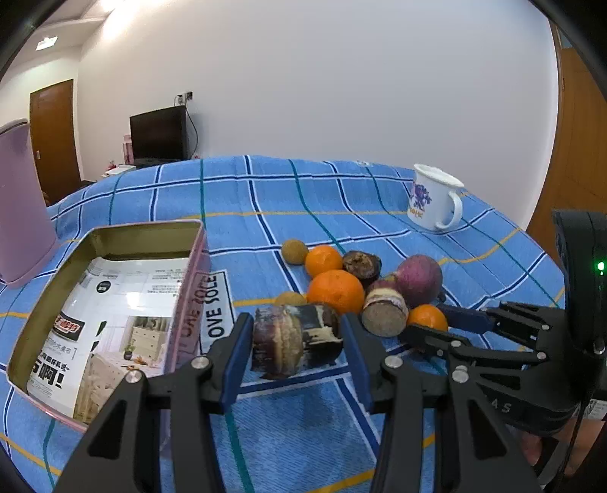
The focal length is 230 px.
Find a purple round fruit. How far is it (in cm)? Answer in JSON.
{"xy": [418, 276], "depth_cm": 18.7}
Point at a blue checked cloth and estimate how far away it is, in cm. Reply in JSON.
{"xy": [256, 202], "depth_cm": 33.7}
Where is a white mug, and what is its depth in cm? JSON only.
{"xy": [435, 199], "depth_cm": 32.1}
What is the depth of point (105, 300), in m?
0.17
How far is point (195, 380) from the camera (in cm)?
6.5
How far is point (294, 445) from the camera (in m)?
0.10
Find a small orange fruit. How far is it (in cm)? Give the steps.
Pixel: (340, 290)
Edge pixels: (311, 281), (363, 301)
Size in the image = sqrt((363 - 311)^2 + (301 - 281)^2) = 56 px
Real size ≈ 4.4 cm
Depth = focal length * real size / size in the image = 230 * 4.4 / 56 = 18.1 cm
